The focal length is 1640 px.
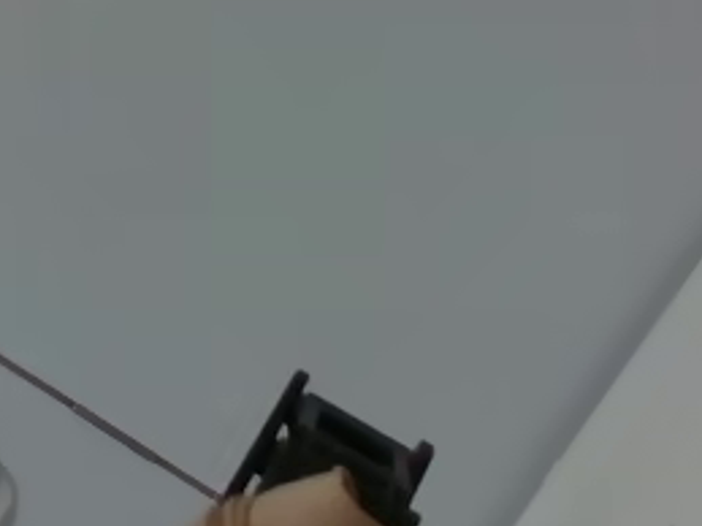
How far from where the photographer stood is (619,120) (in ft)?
2.604

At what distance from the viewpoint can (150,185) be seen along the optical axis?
2.412 ft

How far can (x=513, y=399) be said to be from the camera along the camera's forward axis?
2.621 feet

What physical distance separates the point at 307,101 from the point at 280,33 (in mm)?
33

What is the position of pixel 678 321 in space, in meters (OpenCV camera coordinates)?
(0.154, 0.028, 0.790)

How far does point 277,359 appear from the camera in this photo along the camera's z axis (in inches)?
30.07

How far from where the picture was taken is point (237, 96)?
74.1 centimetres

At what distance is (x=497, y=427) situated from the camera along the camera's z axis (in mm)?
799

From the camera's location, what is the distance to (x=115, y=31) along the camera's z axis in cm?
72.1

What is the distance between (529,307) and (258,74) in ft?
0.572

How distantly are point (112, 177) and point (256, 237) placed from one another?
7.2 centimetres

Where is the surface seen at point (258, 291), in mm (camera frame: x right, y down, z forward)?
(-43, 13, 757)

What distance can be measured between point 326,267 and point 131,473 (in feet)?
0.432

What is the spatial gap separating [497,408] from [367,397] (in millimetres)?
66

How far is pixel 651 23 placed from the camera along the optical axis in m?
0.791

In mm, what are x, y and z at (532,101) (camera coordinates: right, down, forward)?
(85, -76, 781)

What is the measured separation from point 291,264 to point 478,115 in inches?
4.43

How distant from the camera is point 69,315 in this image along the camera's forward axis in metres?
0.733
